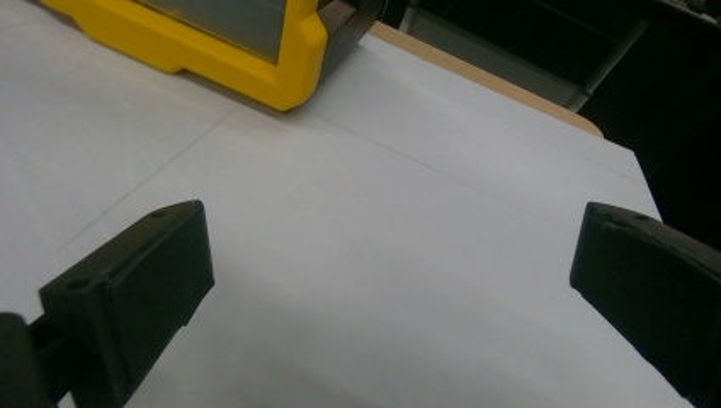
> How far off is the surface at (x=332, y=218) from the surface at (x=235, y=118)? Roughly is fine.
79 millimeters
> How far off is the surface at (x=351, y=288) from the surface at (x=67, y=50)? Roughly is fine.
193 millimeters
> How far off is the surface at (x=631, y=284) from the surface at (x=46, y=147)? Roughly is fine.
202 millimeters
> How far does the camera sit from the surface at (x=235, y=118)? Roughly is fine.
195 millimeters
> Need the closer of the surface at (x=67, y=50) and the surface at (x=351, y=288) to the camera.
the surface at (x=351, y=288)
> What's the range from the camera to the surface at (x=46, y=147)? Roughly is fine.
149 millimeters
> Report the depth value at the surface at (x=332, y=218). Roughly is fine.
168 millimeters
> Is the surface at (x=215, y=75) in excess of 100 millimeters from the lens? Return a boolean.
true
